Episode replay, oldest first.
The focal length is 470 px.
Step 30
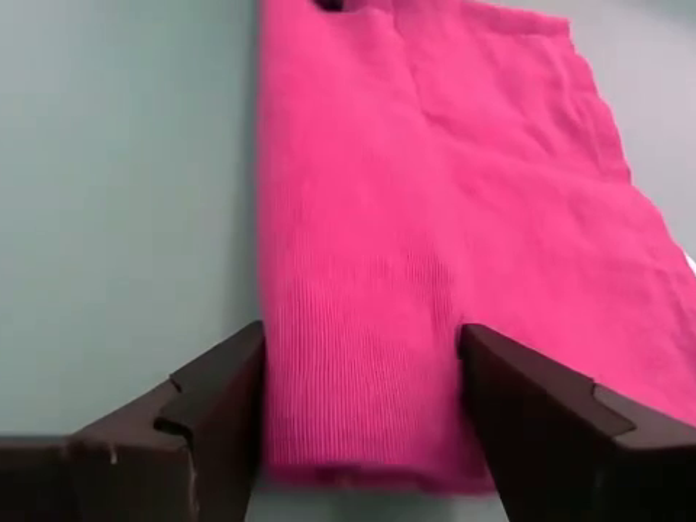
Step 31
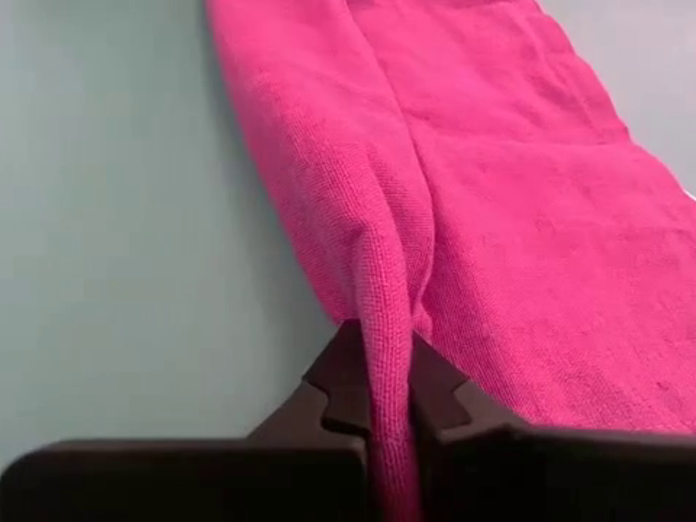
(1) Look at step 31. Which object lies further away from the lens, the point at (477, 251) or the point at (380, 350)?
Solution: point at (477, 251)
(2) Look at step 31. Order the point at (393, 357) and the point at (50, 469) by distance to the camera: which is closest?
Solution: point at (50, 469)
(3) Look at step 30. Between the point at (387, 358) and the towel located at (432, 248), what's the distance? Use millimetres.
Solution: 33
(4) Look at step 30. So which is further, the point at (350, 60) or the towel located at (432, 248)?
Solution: point at (350, 60)
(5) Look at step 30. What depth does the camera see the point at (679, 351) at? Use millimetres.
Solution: 149
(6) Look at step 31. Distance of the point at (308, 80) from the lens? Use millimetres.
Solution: 144
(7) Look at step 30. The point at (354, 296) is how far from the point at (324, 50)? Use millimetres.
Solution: 89
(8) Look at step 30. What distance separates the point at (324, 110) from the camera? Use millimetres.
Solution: 131
